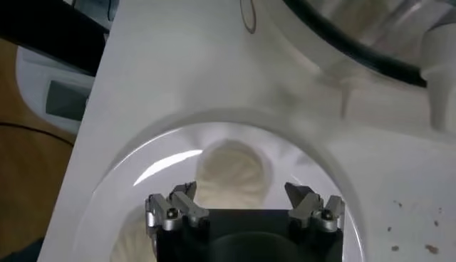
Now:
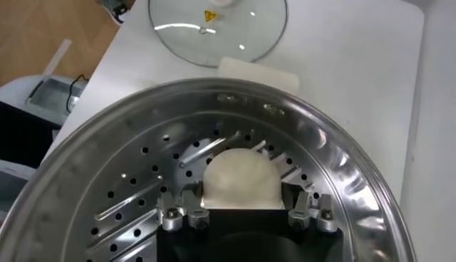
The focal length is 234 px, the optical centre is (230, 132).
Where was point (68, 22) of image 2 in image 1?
out of view
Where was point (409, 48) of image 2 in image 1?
out of view
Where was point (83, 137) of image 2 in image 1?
out of view
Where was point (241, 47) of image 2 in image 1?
out of view
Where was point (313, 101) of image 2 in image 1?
out of view
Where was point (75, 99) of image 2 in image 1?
[115, 8]
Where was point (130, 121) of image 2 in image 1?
out of view
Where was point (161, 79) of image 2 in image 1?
out of view
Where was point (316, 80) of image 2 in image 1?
out of view
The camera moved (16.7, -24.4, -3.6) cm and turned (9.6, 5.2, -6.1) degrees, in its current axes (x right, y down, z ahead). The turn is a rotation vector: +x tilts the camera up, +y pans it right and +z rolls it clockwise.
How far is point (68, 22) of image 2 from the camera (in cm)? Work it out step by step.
Match in image 1: out of view, so can't triangulate
Estimated depth ≈ 128.3 cm
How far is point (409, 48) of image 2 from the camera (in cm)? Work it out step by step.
Match in image 1: out of view, so can't triangulate
Estimated depth ≈ 48.8 cm
